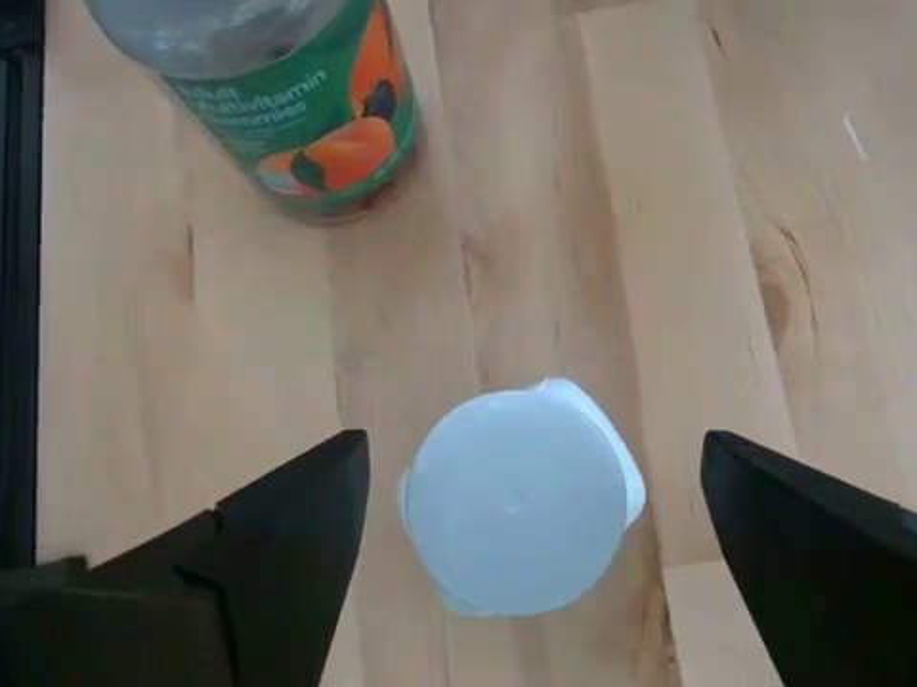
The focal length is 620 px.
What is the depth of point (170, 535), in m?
0.068
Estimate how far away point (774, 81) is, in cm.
21.0
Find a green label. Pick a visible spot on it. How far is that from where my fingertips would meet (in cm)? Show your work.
Where the fingertips would meet: at (545, 451), depth ≈ 10.9 cm
Green label: at (308, 117), depth ≈ 15.5 cm
Ahead = object depth - fingertip depth = 15.5 - 10.9 = 4.6 cm
Right of the fingertips ≈ -5.5 cm
Down from the fingertips ≈ -7.6 cm
Distance = √(ahead² + right² + down²) = √(4.6² + (-5.5)² + (-7.6)²) = 10.4 cm
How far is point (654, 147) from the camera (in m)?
0.209
